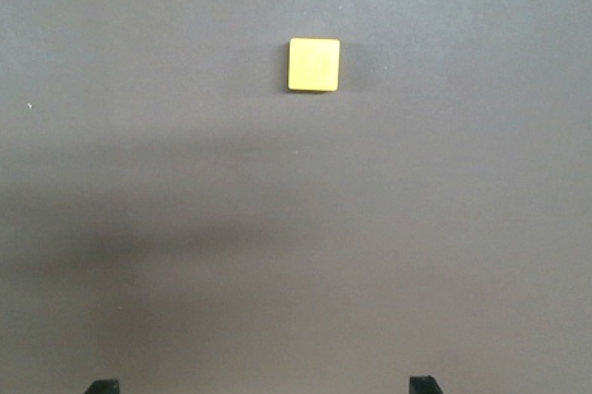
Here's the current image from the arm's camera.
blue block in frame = No
the block fingertip range = 38.1 cm
